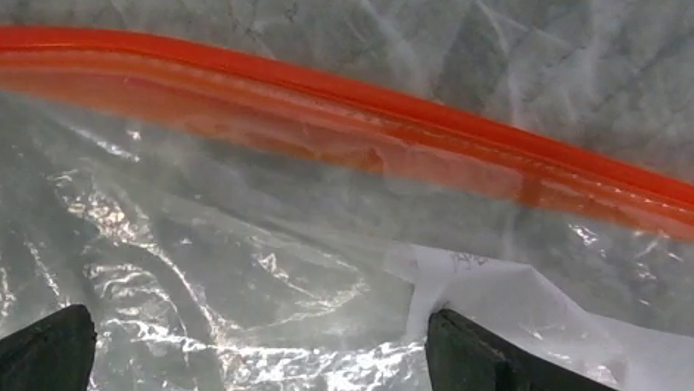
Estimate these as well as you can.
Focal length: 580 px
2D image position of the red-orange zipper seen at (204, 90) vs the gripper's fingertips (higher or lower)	Higher.
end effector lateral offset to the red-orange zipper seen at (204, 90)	0.014 meters left.
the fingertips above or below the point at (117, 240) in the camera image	Below.
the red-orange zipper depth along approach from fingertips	0.023 meters.
